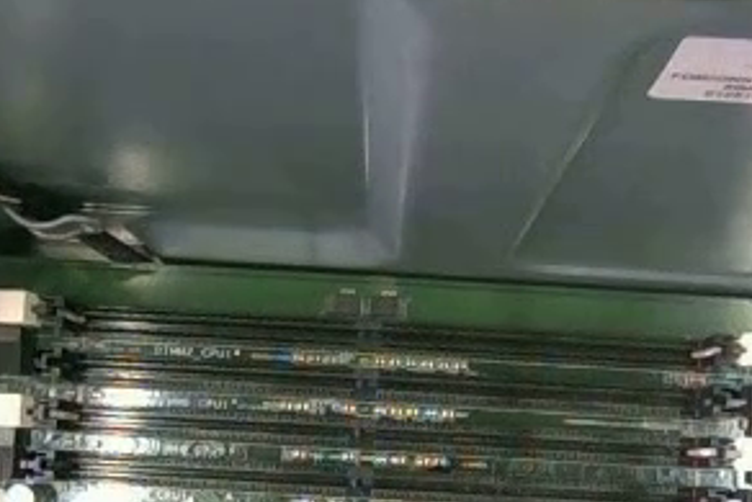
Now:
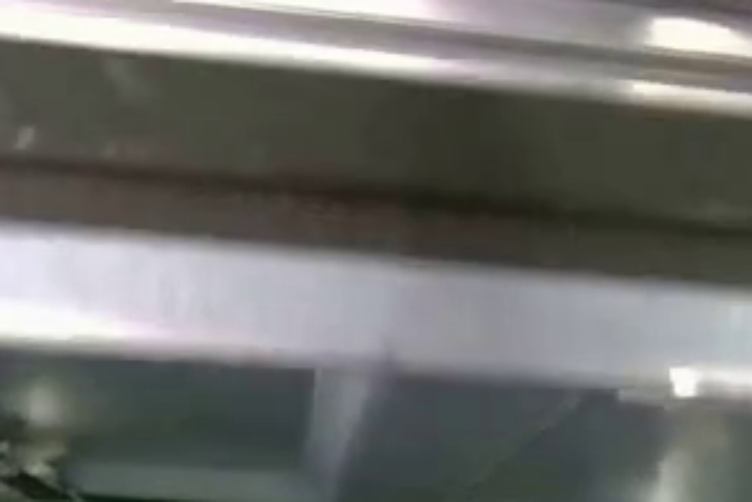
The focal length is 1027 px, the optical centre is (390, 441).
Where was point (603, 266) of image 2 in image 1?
out of view
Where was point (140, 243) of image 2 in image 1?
out of view
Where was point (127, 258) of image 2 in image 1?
out of view
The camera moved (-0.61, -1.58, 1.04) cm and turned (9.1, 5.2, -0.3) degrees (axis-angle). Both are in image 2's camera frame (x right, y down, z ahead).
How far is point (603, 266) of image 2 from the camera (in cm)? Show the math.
Match in image 1: out of view, so can't triangulate
Estimated depth: about 6.3 cm
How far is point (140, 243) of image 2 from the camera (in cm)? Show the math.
Match in image 1: out of view, so can't triangulate
Estimated depth: about 6.0 cm
